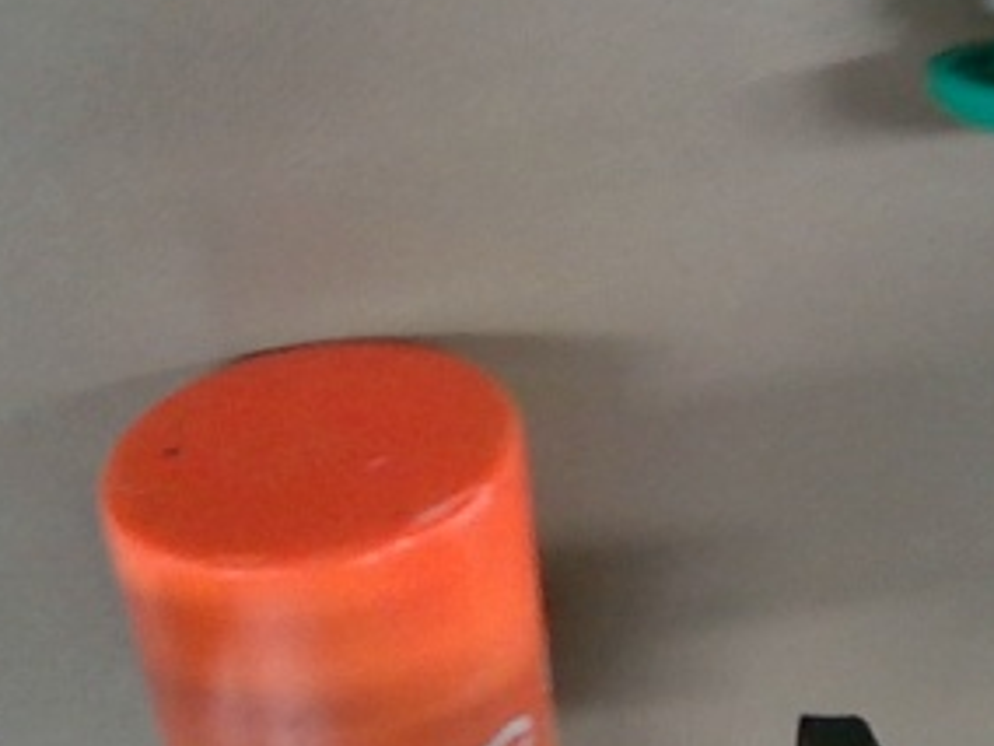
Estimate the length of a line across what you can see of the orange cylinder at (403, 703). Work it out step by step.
Physical size ≈ 4.2 cm
Opposite edges: (161, 730), (547, 688)
Size in pixels = sqrt((547 - 161)^2 + (730 - 688)^2) = 388 px
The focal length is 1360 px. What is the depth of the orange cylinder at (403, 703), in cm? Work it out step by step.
Depth = focal length * physical size / size in pixels = 1360 * 4.2 / 388 = 14.7 cm
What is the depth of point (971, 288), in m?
0.169
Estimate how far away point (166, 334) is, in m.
0.165
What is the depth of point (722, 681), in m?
0.191
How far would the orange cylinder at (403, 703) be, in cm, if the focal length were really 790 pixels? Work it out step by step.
Depth = focal length * physical size / size in pixels = 790 * 4.2 / 388 = 8.6 cm
